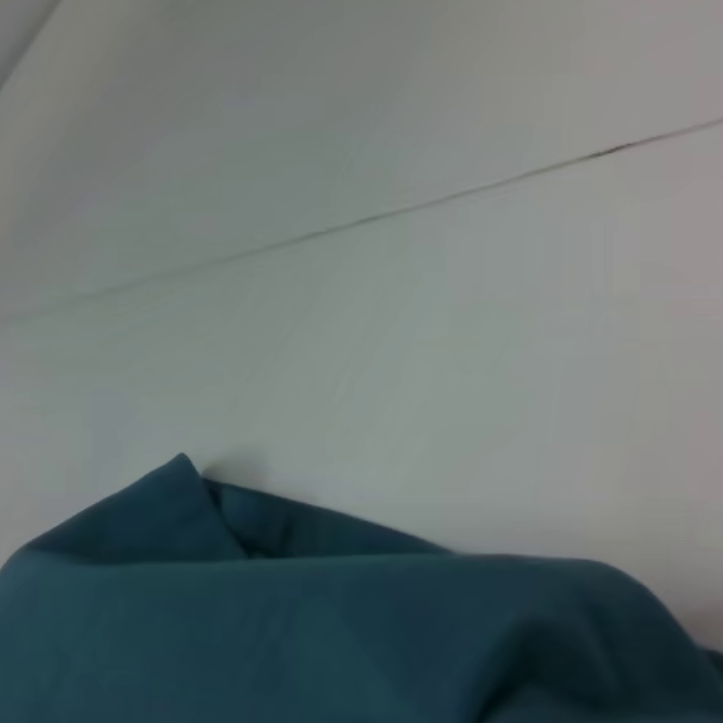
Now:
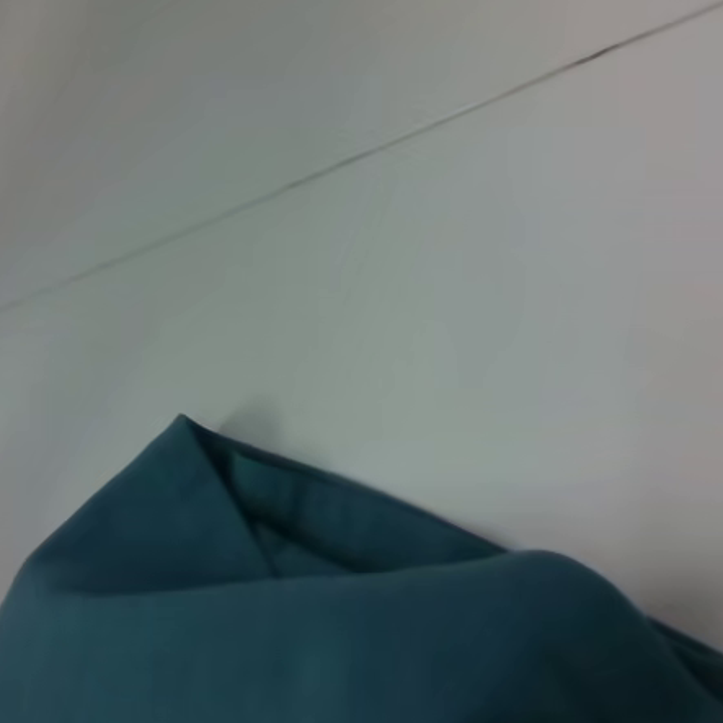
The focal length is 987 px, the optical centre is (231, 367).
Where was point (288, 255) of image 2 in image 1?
[302, 303]
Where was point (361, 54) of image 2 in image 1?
[393, 124]
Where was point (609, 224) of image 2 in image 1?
[611, 310]
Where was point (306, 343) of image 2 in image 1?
[310, 387]
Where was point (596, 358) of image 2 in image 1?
[586, 432]
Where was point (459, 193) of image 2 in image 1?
[472, 265]
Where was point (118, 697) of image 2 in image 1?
[99, 694]
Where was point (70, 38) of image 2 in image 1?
[112, 73]
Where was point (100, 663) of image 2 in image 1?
[85, 661]
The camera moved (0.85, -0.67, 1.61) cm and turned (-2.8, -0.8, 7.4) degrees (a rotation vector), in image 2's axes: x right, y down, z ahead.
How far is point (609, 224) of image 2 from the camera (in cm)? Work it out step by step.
In image 1: (611, 310)
Lens distortion: small
Corrected for the turn = (611, 310) rotated by (2.8, 0.8, -7.4) degrees = (615, 211)
Disparity in y = 211 - 224 = -13 px
Pixels from centre = 211 - 367 = -156 px
Depth = (focal length * move down - pixels from centre * move ahead) / disparity = (987 * (-0.67) - (-156) * 1.61) / (-13) = (-661.29 - (-251.16)) / (-13) = -410.13 / (-13) = 31.5 cm
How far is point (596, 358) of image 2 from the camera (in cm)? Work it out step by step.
In image 1: (586, 432)
Lens distortion: small
Corrected for the turn = (586, 432) rotated by (2.8, 0.8, -7.4) degrees = (604, 337)
Disparity in y = 337 - 358 = -21 px
Pixels from centre = 337 - 367 = -30 px
Depth = (focal length * move down - pixels from centre * move ahead) / disparity = (987 * (-0.67) - (-30) * 1.61) / (-21) = (-661.29 - (-48.3)) / (-21) = -612.99 / (-21) = 29.2 cm
